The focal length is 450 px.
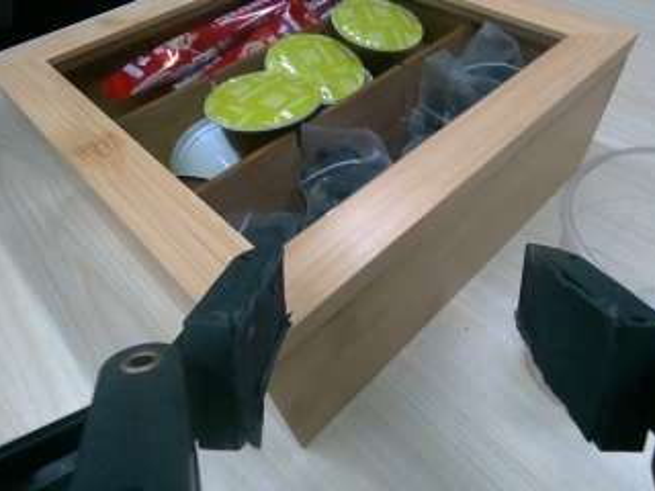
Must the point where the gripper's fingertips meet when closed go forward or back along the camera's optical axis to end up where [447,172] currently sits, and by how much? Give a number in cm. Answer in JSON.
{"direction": "forward", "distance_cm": 4.2}

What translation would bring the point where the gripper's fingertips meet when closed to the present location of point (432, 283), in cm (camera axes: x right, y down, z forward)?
(2.7, 1.0, 7.5)

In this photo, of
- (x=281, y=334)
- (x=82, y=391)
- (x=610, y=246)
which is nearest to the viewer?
(x=281, y=334)

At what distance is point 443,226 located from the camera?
0.159 metres

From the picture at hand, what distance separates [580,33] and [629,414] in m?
0.201

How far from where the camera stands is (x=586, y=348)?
0.235 ft

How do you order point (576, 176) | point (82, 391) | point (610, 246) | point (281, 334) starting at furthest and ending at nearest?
point (82, 391) > point (610, 246) > point (576, 176) > point (281, 334)

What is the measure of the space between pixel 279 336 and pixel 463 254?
126 millimetres

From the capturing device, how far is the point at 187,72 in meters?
0.247

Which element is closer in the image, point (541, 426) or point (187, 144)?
point (541, 426)

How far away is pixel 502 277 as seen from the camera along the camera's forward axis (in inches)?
8.83

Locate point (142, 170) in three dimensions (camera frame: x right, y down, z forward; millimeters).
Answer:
(-67, -27, 168)

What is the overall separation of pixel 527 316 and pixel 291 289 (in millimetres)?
65

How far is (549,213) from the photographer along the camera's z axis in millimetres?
248

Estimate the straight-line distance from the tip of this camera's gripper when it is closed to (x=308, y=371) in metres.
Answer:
0.054

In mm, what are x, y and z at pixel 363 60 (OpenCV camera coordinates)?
(21, -104, 248)

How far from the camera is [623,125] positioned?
28.9 centimetres

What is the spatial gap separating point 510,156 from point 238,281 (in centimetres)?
12.9

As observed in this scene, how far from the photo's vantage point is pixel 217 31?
10.01 inches

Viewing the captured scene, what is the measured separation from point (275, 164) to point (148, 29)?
0.413ft

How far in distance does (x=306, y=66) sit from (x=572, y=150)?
15.0 centimetres

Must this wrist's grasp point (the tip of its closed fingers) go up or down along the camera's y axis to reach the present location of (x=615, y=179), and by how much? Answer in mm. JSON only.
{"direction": "up", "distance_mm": 29}

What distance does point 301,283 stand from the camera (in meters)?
0.130

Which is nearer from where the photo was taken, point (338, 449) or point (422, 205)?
point (422, 205)

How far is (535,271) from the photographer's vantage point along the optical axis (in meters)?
0.089

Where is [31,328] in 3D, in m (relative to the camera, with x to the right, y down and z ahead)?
(-0.149, 0.042, 0.238)
